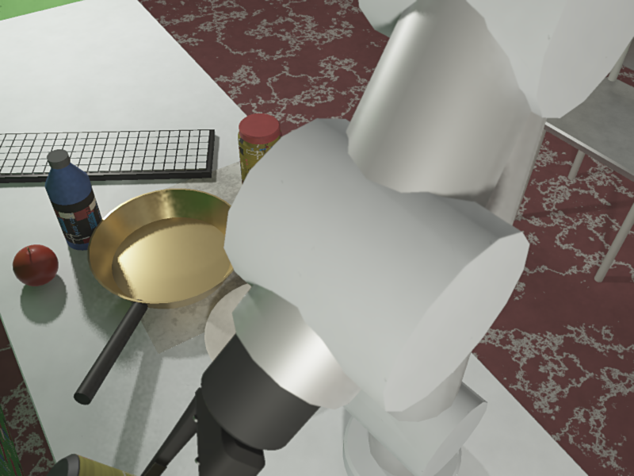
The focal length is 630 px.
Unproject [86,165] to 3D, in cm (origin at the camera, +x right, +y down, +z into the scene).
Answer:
(-41.2, -13.0, 112.3)

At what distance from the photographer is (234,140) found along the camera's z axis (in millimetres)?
1207

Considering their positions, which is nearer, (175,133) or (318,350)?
(318,350)

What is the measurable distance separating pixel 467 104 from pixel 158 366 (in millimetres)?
683

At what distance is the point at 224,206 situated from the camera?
102.5 centimetres

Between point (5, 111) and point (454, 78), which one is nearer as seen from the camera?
point (454, 78)

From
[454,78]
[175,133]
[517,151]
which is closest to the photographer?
[454,78]

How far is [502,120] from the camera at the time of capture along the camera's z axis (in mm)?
300

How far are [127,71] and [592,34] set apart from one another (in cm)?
122.7

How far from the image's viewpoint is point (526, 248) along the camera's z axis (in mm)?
313

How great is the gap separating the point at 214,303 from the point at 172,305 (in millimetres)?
65

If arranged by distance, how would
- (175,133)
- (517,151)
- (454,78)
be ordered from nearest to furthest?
1. (454,78)
2. (517,151)
3. (175,133)

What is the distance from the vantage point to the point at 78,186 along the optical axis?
36.53 inches

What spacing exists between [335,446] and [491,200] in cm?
49.1

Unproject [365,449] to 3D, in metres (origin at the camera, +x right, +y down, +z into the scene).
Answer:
(0.058, 0.252, 0.750)

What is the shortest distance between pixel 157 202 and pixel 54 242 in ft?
0.57

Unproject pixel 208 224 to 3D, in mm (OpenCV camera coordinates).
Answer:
(-180, -22, 1045)

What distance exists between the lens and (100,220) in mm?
999

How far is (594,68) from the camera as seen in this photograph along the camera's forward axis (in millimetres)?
329

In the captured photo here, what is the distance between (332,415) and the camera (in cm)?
81.8

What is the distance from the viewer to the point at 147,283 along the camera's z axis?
3.140 feet

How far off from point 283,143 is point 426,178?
75 millimetres
